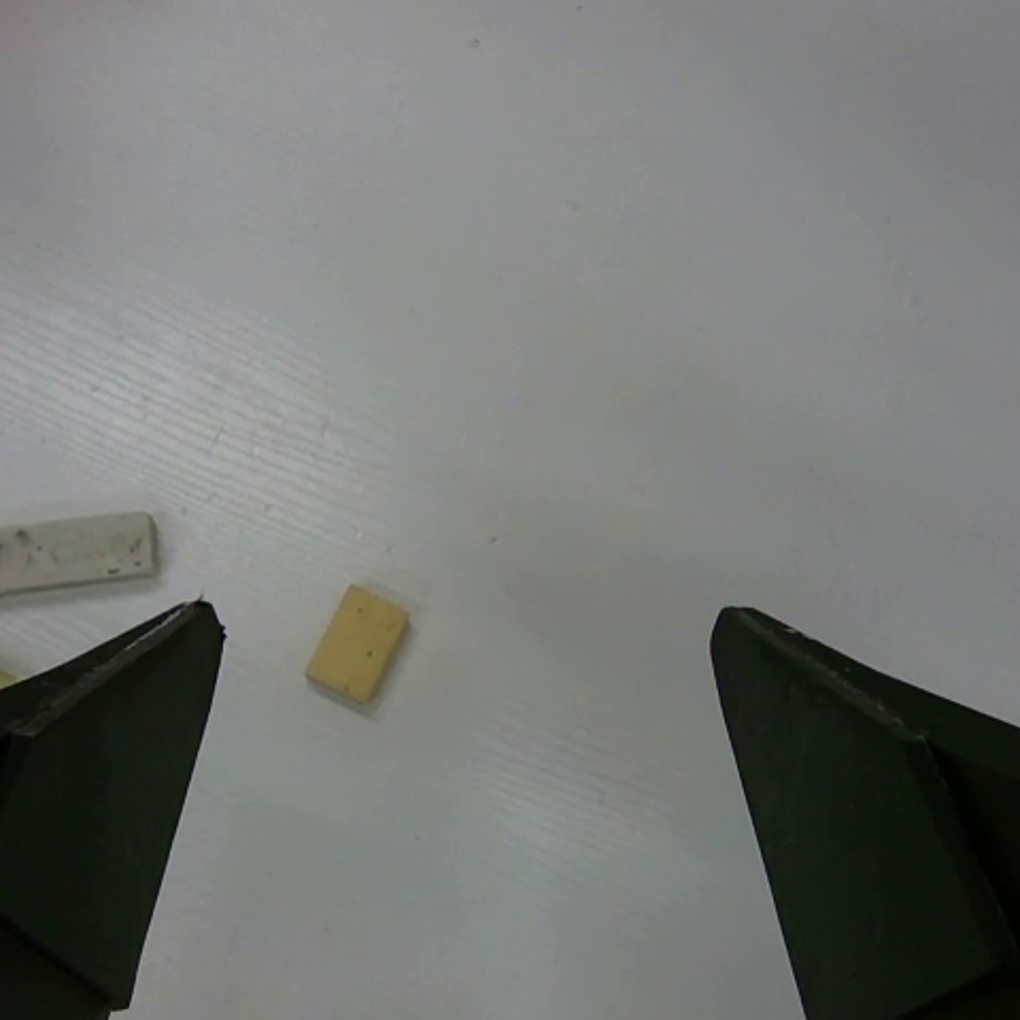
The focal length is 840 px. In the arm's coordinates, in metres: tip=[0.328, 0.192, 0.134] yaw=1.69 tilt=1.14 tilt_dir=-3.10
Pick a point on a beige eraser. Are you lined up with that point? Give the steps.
Beige eraser: pixel (355, 649)
Spot straight below the gripper: (401, 680)
Gap right in the picture ≈ -0.016 m
Gap up in the picture ≈ 0.009 m
Picture right, in the arm's axes = (cos(yaw), sin(yaw)) = (cos(1.69), sin(1.69)) = (-0.119, 0.993)
Picture up, in the arm's axes = (-sin(yaw), cos(yaw)) = (-0.993, -0.119)
Move = gap right × picture right + gap up × picture up = -0.016 × (-0.119, 0.993) + 0.009 × (-0.993, -0.119) = (-0.007, -0.017) m
New position = tip + move = (0.328, 0.192) + (-0.007, -0.017) = (0.321, 0.175) m
Length of the move = √((-0.007)² + (-0.017)²) = 0.018 m
Lined up (within 0.02 m)? 0.018 < 0.02, so yes
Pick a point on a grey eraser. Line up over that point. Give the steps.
Grey eraser: pixel (81, 551)
Spot straight below the gripper: (401, 680)
Gap right in the picture ≈ -0.101 m
Gap up in the picture ≈ 0.037 m
Picture right, in the arm's axes = (cos(yaw), sin(yaw)) = (cos(1.69), sin(1.69)) = (-0.119, 0.993)
Picture up, in the arm's axes = (-sin(yaw), cos(yaw)) = (-0.993, -0.119)
Move = gap right × picture right + gap up × picture up = -0.101 × (-0.119, 0.993) + 0.037 × (-0.993, -0.119) = (-0.025, -0.105) m
New position = tip + move = (0.328, 0.192) + (-0.025, -0.105) = (0.303, 0.087) m
Length of the move = √((-0.025)² + (-0.105)²) = 0.108 m
Already lined up (within 0.02 m)? 0.108 ≥ 0.02, so no
